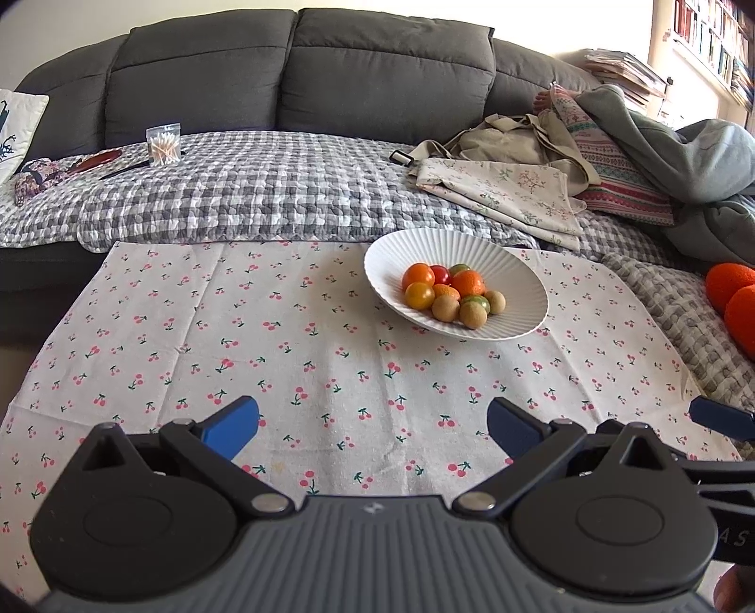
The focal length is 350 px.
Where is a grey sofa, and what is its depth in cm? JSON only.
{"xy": [378, 71], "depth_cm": 78.3}
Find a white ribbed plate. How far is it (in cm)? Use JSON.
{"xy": [510, 264], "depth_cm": 43.0}
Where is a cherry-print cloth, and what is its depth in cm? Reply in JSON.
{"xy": [236, 330], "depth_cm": 33.7}
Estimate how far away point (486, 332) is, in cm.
33.2
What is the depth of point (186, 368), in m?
0.290
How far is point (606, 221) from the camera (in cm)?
59.7
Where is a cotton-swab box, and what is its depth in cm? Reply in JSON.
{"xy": [163, 144], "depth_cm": 52.9}
